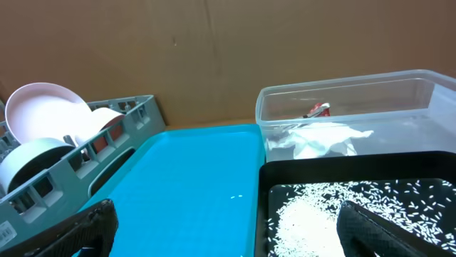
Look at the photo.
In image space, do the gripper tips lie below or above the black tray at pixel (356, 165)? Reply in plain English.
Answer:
The gripper tips appear below the black tray at pixel (356, 165) in the image.
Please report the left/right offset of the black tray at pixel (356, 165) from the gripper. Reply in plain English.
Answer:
Lining my fingers up with the black tray at pixel (356, 165) takes a sideways move of 0.191 m right.
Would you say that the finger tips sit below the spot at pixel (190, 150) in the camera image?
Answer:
Yes.
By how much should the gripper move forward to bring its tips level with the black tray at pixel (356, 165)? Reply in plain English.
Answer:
The forward offset of the black tray at pixel (356, 165) from the gripper's fingertips along the gripper's pointing direction is 0.214 m.
